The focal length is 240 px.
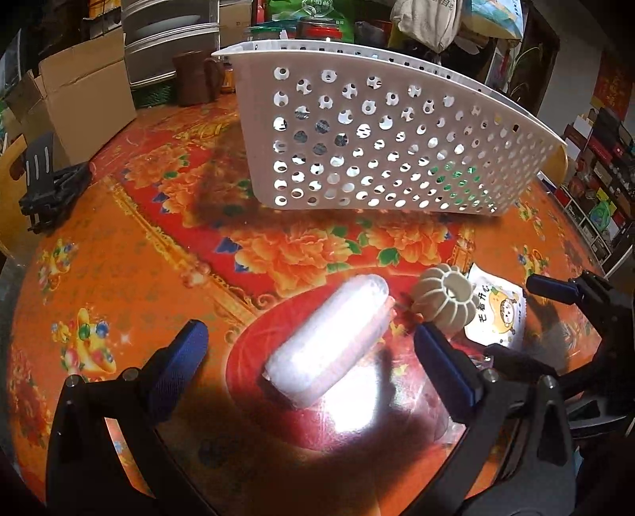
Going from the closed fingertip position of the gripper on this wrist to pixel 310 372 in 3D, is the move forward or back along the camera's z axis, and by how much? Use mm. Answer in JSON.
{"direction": "back", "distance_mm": 34}

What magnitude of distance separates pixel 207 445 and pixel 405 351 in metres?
0.126

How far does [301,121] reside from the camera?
0.117 m

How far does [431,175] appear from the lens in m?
0.152

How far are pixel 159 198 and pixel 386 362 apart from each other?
0.232m

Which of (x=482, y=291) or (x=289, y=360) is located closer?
(x=289, y=360)

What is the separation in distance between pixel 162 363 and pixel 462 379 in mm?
109

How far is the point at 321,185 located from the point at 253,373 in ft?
0.406

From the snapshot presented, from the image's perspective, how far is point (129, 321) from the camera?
0.124 meters

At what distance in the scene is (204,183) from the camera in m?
0.213

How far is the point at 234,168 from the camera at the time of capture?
0.753 feet

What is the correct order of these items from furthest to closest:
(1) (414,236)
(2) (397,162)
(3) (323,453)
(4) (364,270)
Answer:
1. (1) (414,236)
2. (4) (364,270)
3. (2) (397,162)
4. (3) (323,453)

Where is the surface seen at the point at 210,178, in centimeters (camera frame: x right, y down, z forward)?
(-9.8, -7.1, 21.8)

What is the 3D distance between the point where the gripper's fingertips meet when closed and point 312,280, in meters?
0.031

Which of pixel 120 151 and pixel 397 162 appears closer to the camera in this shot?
pixel 397 162

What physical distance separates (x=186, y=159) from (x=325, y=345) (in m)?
0.249

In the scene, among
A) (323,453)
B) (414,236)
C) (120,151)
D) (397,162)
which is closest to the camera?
(323,453)

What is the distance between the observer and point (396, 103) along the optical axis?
10.7 centimetres

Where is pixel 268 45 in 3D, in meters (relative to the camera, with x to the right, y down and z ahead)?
(-0.049, -0.236, 0.204)

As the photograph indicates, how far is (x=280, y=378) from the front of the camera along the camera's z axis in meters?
0.094

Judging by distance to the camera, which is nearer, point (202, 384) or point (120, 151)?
point (202, 384)

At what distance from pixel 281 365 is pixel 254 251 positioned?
0.296 feet

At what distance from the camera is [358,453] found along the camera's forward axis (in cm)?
9.3

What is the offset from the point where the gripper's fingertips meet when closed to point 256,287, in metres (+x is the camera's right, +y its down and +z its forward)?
(-0.034, -0.011, 0.021)

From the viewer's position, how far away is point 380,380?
120 mm

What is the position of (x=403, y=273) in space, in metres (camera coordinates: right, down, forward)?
(0.066, 0.016, 0.166)

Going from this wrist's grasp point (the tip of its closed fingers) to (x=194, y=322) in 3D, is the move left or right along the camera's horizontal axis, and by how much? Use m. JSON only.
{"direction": "left", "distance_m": 0.057}
